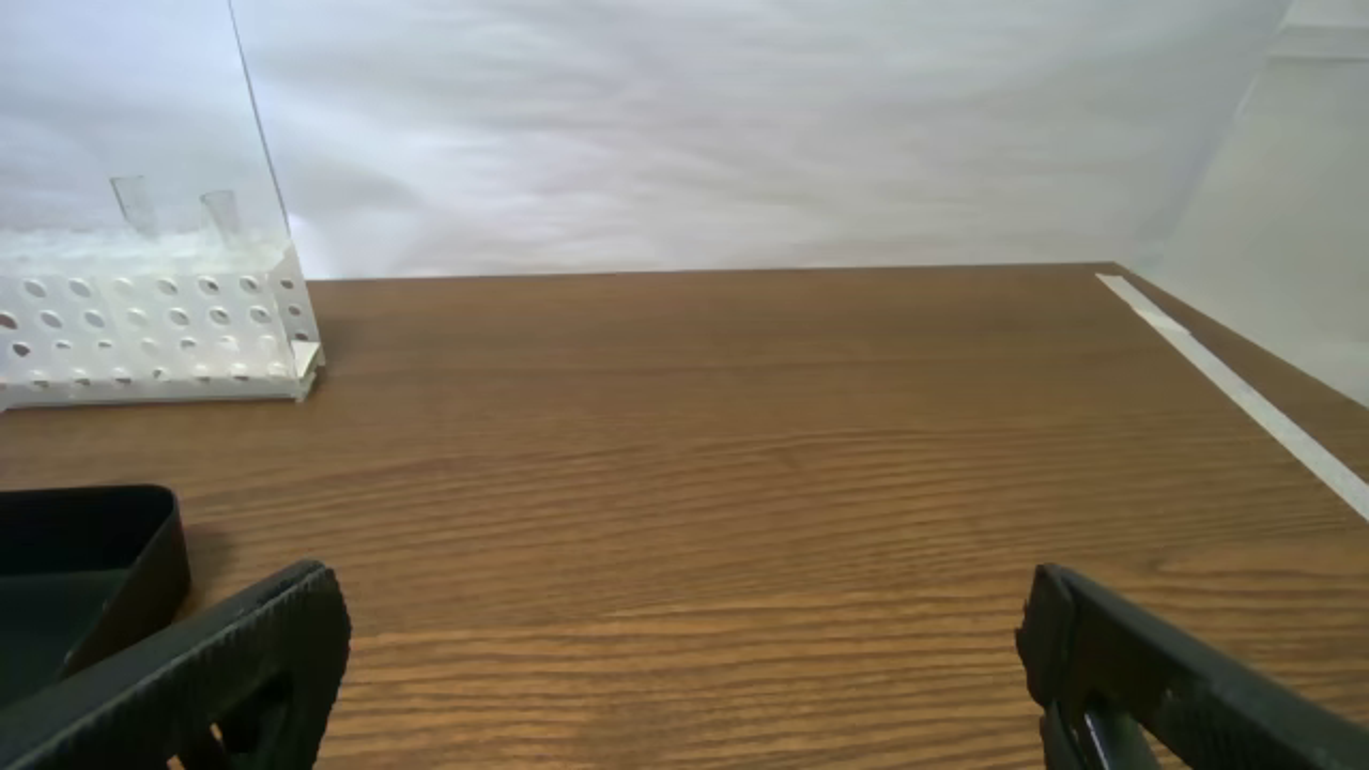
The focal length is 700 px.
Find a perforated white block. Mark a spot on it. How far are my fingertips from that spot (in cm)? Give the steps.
Where the fingertips would meet: at (688, 599), depth ≈ 9.8 cm
Perforated white block: at (167, 319), depth ≈ 40.2 cm
Ahead = object depth - fingertip depth = 40.2 - 9.8 = 30.4 cm
Right of the fingertips ≈ -30.1 cm
Down from the fingertips ≈ -7.1 cm
Straight-line distance = √(ahead² + right² + down²) = √(30.4² + (-30.1)² + (-7.1)²) = 43.4 cm
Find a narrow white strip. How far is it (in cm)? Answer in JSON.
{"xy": [1286, 428], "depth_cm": 45.9}
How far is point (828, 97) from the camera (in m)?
0.572
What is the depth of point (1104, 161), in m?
0.642
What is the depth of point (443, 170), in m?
0.557
